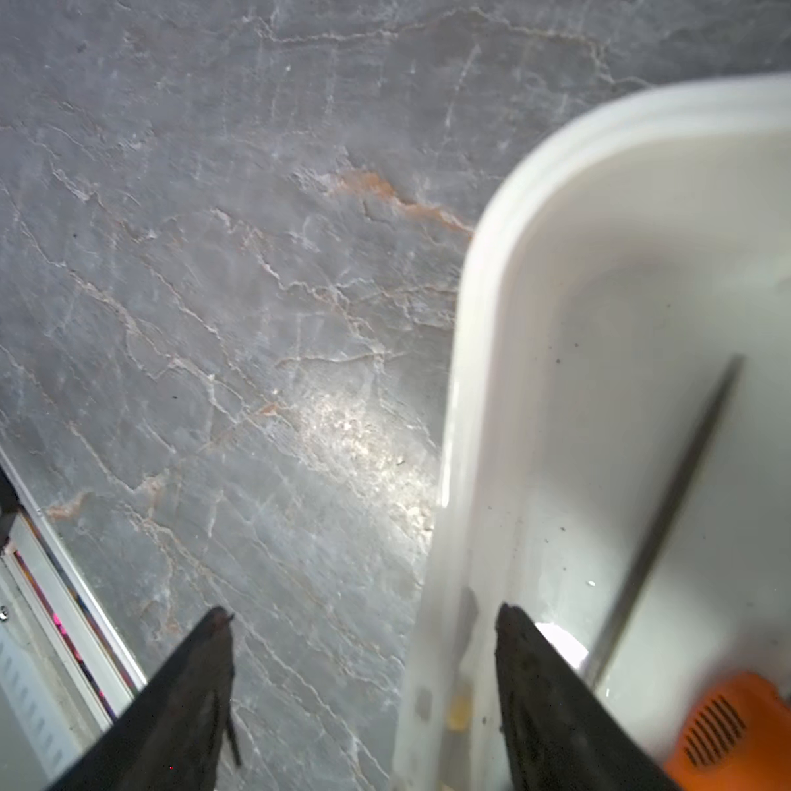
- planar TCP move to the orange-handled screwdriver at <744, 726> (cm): 9 right, 3 down
